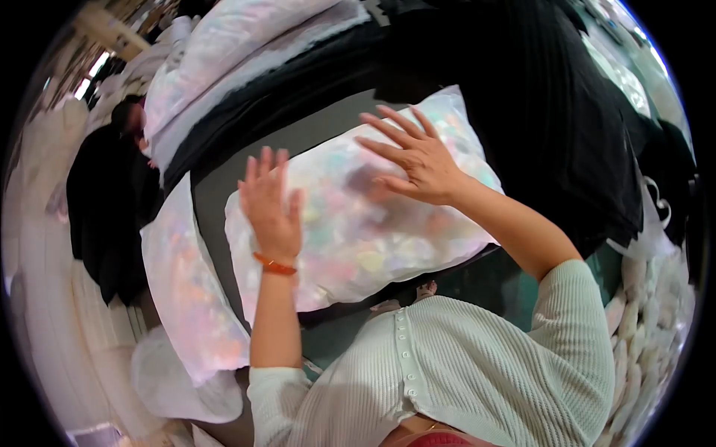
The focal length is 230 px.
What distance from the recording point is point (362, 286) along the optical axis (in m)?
0.383

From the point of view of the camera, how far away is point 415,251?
357 millimetres

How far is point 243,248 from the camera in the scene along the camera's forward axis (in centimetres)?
42.3

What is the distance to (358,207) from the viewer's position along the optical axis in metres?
0.356

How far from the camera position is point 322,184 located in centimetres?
37.6

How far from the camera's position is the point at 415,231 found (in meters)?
0.350

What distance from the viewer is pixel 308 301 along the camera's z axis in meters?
0.427

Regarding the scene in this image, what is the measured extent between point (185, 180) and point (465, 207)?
797mm

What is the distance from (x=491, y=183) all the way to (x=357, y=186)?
0.242 meters

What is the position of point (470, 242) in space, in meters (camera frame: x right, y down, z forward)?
(0.208, 0.016, 0.376)

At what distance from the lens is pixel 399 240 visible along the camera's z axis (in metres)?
0.354

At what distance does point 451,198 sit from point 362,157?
15.7 cm

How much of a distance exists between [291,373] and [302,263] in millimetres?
198

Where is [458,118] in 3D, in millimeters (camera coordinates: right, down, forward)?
(209, -235, 390)

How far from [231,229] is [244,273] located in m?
0.106

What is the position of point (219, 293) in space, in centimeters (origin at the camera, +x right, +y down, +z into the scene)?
(-38.1, 16.9, 54.8)

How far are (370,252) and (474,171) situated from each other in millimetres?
226

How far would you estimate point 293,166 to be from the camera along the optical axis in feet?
1.323
